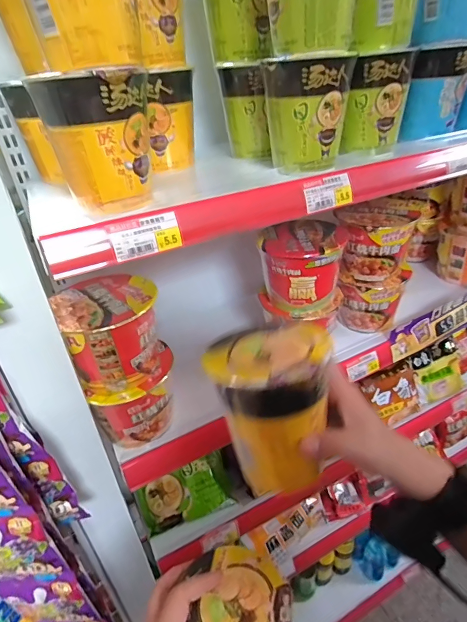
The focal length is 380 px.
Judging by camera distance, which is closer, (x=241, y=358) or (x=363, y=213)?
(x=241, y=358)

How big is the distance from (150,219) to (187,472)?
516 mm

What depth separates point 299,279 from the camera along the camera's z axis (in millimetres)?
542

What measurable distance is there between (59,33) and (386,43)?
35.0cm

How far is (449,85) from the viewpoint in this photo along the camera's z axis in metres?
0.487

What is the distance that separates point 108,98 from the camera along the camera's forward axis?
12.20 inches

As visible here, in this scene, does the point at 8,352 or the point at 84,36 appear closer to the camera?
the point at 84,36

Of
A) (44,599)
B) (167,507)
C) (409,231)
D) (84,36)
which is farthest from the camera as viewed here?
(167,507)

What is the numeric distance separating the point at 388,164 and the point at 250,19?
0.247m

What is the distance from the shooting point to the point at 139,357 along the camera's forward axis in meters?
0.463

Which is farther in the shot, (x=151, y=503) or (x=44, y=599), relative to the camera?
(x=151, y=503)

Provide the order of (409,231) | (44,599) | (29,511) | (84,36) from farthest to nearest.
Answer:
1. (409,231)
2. (44,599)
3. (29,511)
4. (84,36)

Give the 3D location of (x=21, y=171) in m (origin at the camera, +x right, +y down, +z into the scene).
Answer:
(-0.307, -0.202, 0.547)

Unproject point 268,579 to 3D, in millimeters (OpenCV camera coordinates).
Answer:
(33, 249, 362)

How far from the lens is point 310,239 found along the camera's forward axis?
1.830 feet

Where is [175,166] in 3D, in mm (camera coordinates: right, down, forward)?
(-77, -194, 506)

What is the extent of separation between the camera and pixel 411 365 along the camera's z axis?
2.833 feet

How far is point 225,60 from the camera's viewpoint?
46.8cm

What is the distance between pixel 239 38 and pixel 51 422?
0.497 metres

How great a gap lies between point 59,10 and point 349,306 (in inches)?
22.08

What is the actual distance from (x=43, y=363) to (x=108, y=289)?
12.9cm

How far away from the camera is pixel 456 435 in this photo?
43.63 inches

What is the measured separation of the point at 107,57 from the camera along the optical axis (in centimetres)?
29.5
